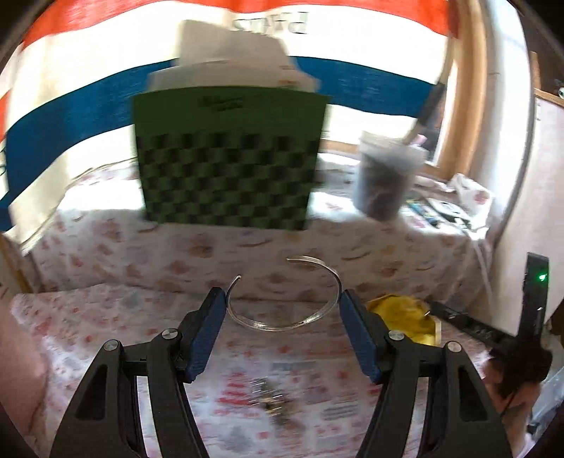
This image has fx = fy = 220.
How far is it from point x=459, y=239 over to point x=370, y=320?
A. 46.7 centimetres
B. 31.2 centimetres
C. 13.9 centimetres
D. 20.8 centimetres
B. 31.2 centimetres
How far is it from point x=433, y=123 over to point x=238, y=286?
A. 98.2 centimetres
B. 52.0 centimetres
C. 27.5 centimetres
B. 52.0 centimetres
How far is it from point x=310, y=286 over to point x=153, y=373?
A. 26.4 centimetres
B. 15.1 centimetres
A. 26.4 centimetres
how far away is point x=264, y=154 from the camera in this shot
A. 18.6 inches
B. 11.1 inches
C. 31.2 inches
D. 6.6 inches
D. 6.6 inches
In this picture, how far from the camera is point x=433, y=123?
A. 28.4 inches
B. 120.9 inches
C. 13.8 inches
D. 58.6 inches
C. 13.8 inches
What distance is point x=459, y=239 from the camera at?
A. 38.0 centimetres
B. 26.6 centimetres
B. 26.6 centimetres
